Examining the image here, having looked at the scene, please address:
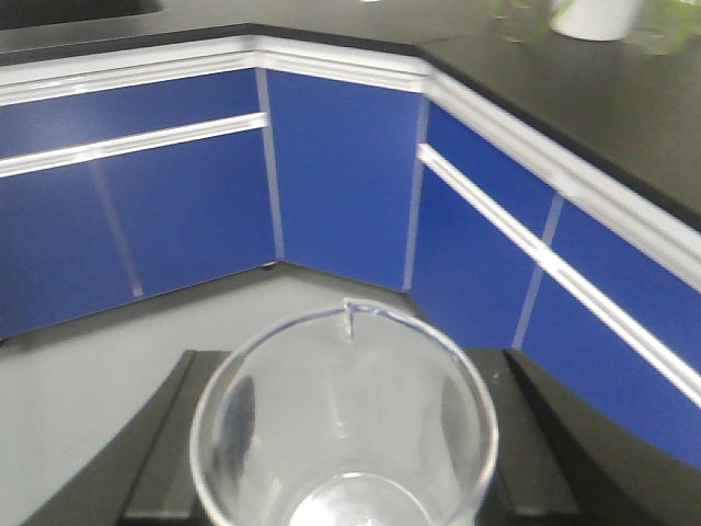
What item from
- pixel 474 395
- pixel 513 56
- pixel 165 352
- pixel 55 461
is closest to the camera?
pixel 474 395

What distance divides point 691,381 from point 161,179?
1.10 metres

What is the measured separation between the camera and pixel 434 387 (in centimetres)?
11.2

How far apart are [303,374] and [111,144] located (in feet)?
3.95

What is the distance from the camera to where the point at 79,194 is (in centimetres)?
121.5

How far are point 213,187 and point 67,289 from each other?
435 mm

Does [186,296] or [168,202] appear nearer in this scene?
[168,202]

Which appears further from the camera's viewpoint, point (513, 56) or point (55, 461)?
point (55, 461)

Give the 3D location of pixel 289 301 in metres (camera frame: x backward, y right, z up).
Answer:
(-1.524, -0.170, -0.164)

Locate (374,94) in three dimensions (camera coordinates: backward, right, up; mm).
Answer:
(-1150, 51, 317)

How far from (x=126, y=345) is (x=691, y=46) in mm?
1427

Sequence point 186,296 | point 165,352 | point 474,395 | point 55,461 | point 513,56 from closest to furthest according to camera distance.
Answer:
point 474,395 → point 513,56 → point 55,461 → point 165,352 → point 186,296

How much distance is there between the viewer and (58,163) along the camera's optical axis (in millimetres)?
1156

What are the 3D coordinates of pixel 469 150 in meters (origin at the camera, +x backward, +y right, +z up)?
(-1.022, 0.225, 0.176)

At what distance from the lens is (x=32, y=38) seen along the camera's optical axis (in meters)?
1.08

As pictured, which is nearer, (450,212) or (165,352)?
(450,212)

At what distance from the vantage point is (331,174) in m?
1.32

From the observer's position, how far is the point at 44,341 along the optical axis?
1411 mm

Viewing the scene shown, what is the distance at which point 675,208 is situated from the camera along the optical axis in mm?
626

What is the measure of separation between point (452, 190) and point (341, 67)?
13.76 inches

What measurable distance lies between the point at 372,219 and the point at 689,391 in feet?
2.63

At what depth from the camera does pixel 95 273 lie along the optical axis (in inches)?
53.00

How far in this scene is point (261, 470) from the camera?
10.8 centimetres
